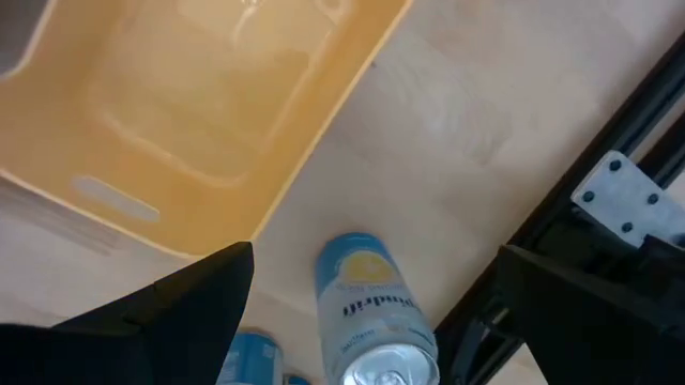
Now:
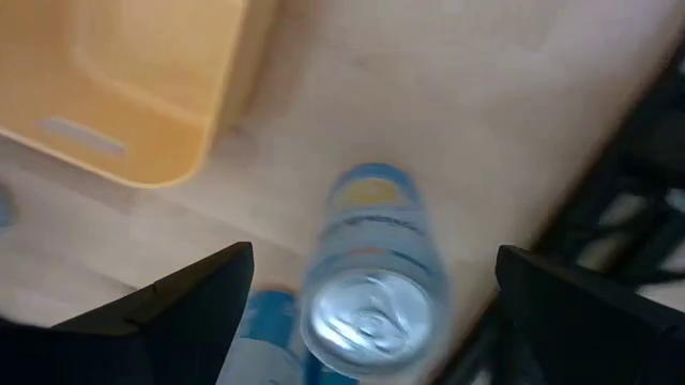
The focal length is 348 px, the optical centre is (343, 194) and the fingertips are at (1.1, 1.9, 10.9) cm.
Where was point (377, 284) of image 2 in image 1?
[398, 354]
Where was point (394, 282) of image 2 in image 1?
[410, 352]
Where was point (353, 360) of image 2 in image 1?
out of view
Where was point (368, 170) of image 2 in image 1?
[356, 241]
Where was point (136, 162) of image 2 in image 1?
[173, 230]
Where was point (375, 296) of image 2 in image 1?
[395, 363]
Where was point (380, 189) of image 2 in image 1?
[377, 266]
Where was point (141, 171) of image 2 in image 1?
[177, 240]
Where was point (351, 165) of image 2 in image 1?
[336, 231]
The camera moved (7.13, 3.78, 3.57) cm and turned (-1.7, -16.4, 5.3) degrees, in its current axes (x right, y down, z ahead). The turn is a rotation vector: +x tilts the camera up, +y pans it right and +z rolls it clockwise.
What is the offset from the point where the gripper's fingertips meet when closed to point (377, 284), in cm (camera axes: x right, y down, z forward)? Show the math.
Match in image 1: (398, 354)
Lens distortion: small
Corrected for the turn = (398, 354) rotated by (1.7, 16.4, -5.3) degrees = (522, 346)
Shift in x = 522 − 377 = 145 px
Pixels from centre = 522 − 343 = 179 px
Depth = (focal length × move right − pixels from centre × move ahead) / shift = (348 × 7.13 − 179 × 3.57) / 145 = (2481.24 − 639.03) / 145 = 1842.21 / 145 = 12.7 cm
Right of the camera = (x − centre x) × depth / focal length = (377 − 343) × 12.7 / 348 = 1.2 cm
Down from the camera = (y − centre y) × depth / focal length = (284 − 194) × 12.7 / 348 = 3.3 cm
From the fingertips = (right, down, depth) − fingertips = (1.2, 3.3, 12.7) − (1.1, 1.9, 10.9) = (0.1, 1.4, 1.8) cm
If I closed now, would that point be between the fingertips? no
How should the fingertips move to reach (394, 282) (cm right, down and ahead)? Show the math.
Match in image 1: (410, 352)
Lens distortion: small
Corrected for the turn = (410, 352) rotated by (1.7, 16.4, -5.3) degrees = (537, 344)
Shift in x = 537 − 394 = 143 px
Pixels from centre = 537 − 343 = 194 px
Depth = (focal length × move right − pixels from centre × move ahead) / shift = (348 × 7.13 − 194 × 3.57) / 143 = (2481.24 − 692.58) / 143 = 1788.66 / 143 = 12.5 cm
Right of the camera = (x − centre x) × depth / focal length = (394 − 343) × 12.5 / 348 = 1.8 cm
Down from the camera = (y − centre y) × depth / focal length = (282 − 194) × 12.5 / 348 = 3.2 cm
From the fingertips = (right, down, depth) − fingertips = (1.8, 3.2, 12.5) − (1.1, 1.9, 10.9) = (0.7, 1.3, 1.6) cm
If I closed now, would that point be between the fingertips? maybe
